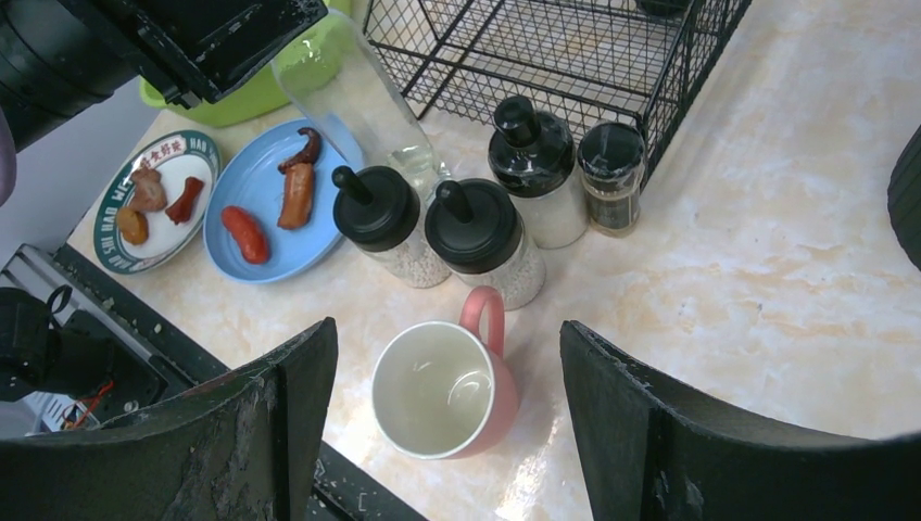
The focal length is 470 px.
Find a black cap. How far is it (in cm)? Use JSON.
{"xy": [475, 230], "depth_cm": 30.1}
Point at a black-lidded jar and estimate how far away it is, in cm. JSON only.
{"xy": [612, 147], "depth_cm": 29.8}
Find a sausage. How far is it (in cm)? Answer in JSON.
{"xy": [238, 221], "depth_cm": 50.1}
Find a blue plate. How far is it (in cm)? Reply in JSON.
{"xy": [251, 181], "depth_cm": 54.5}
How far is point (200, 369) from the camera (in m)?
0.49
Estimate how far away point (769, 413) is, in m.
0.31
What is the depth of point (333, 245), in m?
0.48
